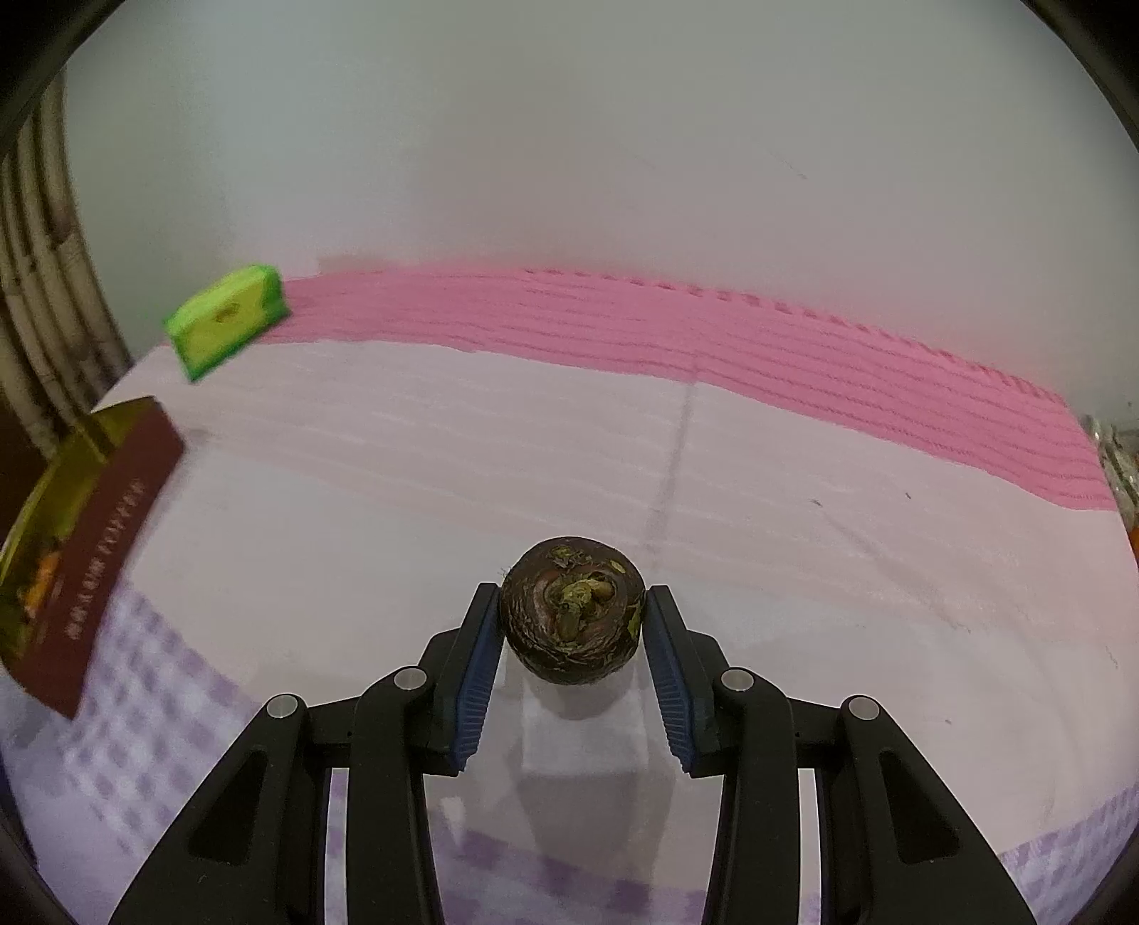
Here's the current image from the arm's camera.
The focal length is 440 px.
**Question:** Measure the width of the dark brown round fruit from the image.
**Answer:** 1.4 inches

